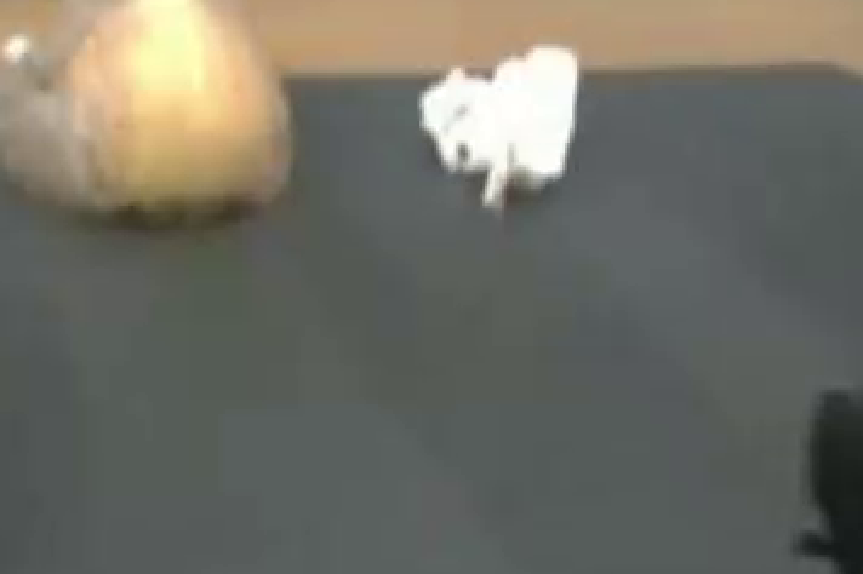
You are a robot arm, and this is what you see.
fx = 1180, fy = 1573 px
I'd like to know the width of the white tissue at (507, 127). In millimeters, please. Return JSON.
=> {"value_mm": 54}
